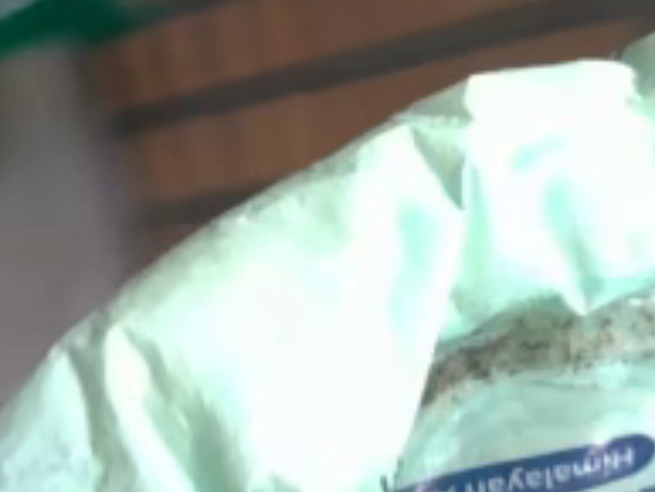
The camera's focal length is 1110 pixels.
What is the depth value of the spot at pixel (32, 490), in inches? I'd estimate 3.1 in.
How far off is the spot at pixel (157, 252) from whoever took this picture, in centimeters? 39.6 cm or so.
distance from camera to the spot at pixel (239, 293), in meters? 0.084 m.
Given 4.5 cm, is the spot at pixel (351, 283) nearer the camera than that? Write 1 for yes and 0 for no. 0
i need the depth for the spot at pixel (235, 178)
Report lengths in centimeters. Roughly 37.0 cm.
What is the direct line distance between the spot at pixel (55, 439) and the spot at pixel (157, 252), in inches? Just about 12.5 in.
